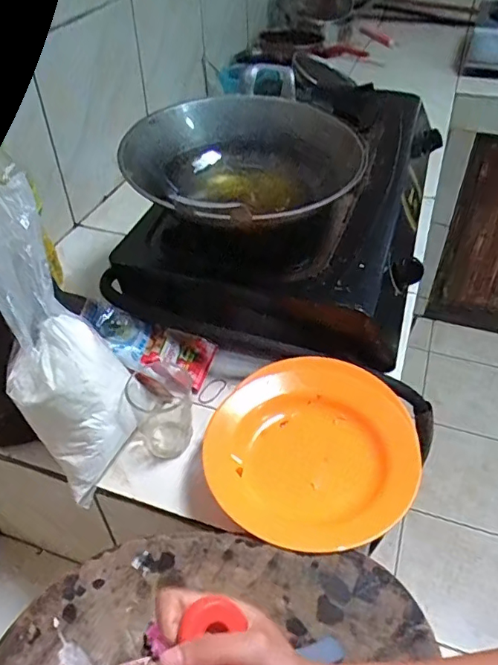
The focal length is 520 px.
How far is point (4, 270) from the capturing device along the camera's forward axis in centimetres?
51.7

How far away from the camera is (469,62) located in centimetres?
135.4

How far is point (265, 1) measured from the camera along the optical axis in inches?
53.74

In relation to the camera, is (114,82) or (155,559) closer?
(155,559)

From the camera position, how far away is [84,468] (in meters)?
0.546

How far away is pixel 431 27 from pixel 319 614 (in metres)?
1.647

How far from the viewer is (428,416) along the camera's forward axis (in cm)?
65.9

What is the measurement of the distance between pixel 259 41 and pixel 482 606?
143.1 cm

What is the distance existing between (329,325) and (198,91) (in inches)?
31.62

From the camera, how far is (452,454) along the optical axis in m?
1.439

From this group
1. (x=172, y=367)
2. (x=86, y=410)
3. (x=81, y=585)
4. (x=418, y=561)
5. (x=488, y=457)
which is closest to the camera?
(x=81, y=585)

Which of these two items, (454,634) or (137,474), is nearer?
(137,474)

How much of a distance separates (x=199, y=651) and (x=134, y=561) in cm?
18.3

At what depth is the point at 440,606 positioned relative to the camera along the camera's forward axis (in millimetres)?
1192

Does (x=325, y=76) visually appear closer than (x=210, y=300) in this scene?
No

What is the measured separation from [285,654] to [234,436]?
0.882 feet

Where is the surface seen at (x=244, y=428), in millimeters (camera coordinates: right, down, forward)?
(-4, 103, 563)

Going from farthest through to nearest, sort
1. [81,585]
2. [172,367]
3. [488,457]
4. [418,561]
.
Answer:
[488,457]
[418,561]
[172,367]
[81,585]

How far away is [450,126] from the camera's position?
1342 mm

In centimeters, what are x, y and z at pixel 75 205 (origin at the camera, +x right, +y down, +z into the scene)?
(-29.6, -21.6, 89.4)

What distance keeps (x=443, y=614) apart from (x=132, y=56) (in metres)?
1.326

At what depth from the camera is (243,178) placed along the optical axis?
71.5 centimetres

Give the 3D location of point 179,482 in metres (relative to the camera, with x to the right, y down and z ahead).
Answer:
(-0.075, 0.162, 0.568)
